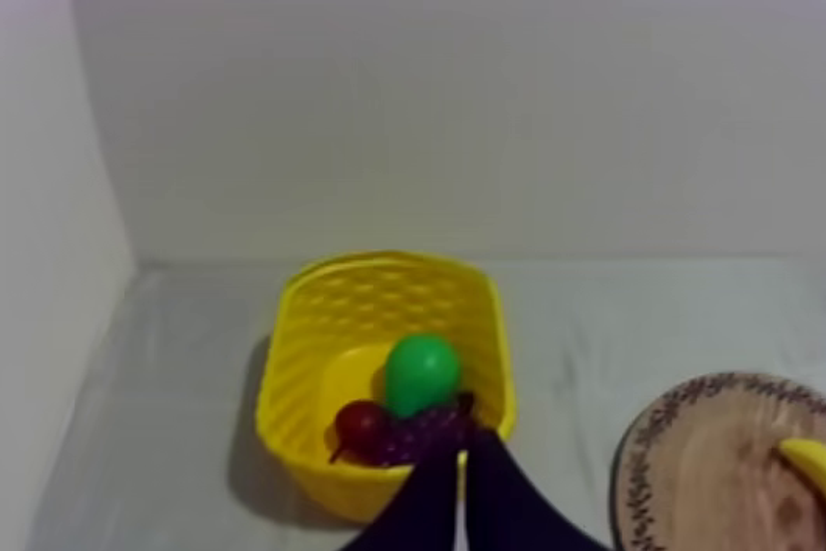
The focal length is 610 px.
- With the yellow toy banana at pixel x=809, y=453 as the fixed target, is the basket at pixel x=363, y=299 moved down or up in the image?
- Down
- Holding the camera still, in which sideways direction must the yellow toy banana at pixel x=809, y=453 be moved to be centred in the image?
- Left
- is a 1.1 in opening between the fingers wide enough for the green round toy at pixel x=423, y=371?
- No
